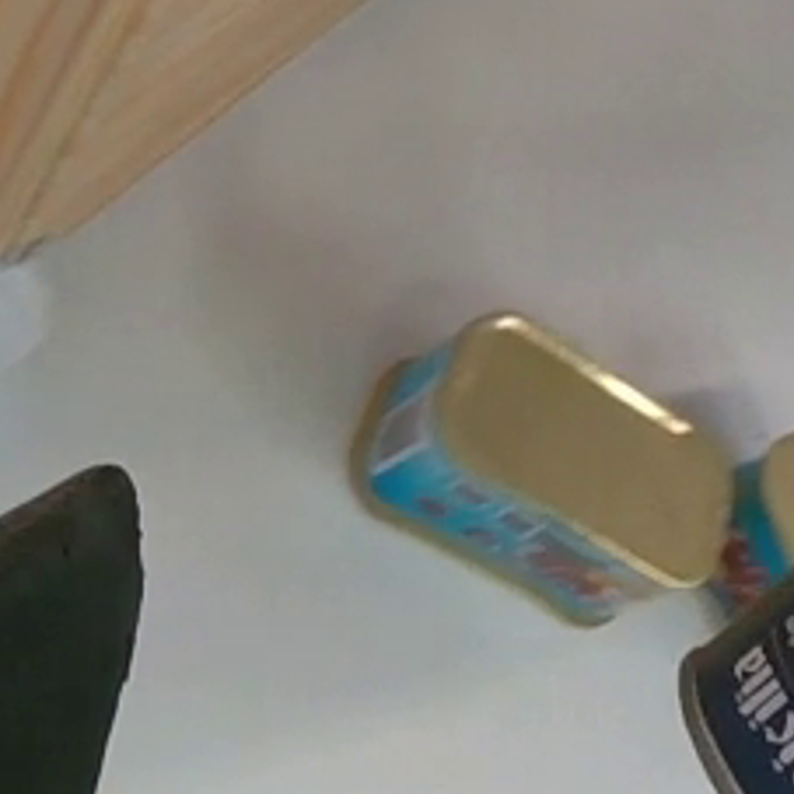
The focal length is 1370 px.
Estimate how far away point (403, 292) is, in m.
0.42
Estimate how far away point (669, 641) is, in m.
0.43
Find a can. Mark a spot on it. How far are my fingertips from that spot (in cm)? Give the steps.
Where the fingertips would meet: at (535, 508), depth ≈ 14.9 cm
Can: at (519, 456), depth ≈ 36.4 cm
Forward = object depth - fingertip depth = 36.4 - 14.9 = 21.5 cm
Right of the fingertips ≈ -0.8 cm
Down from the fingertips ≈ 1.3 cm
Straight-line distance = √(forward² + right² + down²) = √(21.5² + (-0.8)² + 1.3²) = 21.6 cm
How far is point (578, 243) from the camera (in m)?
0.47
